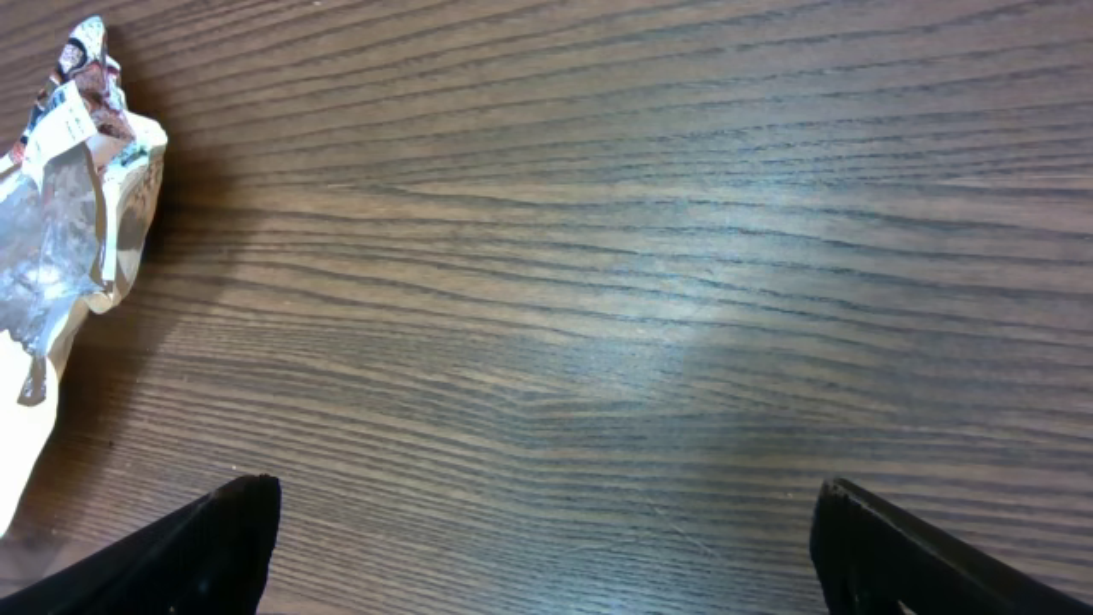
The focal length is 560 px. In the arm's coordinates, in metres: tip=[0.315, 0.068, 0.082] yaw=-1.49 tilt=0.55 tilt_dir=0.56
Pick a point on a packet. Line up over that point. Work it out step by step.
Packet: at (81, 168)
Going straight down, the gripper lands at: (618, 424)
Error right in the image ≈ -0.205 m
Error up in the image ≈ 0.093 m
Image right, in the arm's axes = (cos(yaw), sin(yaw)) = (cos(-1.49), sin(-1.49)) = (0.081, -0.997)
Image up, in the arm's axes = (-sin(yaw), cos(yaw)) = (0.997, 0.081)
Move = error right * image right + error up * image up = -0.205 * (0.081, -0.997) + 0.093 * (0.997, 0.081) = (0.076, 0.212) m
Target = tip + move = (0.315, 0.068) + (0.076, 0.212) = (0.391, 0.280) m
Distance to move = sqrt(0.076^2 + 0.212^2) = 0.225 m
Lined up before moving (within 0.02 m)? 0.225 >= 0.02, so no
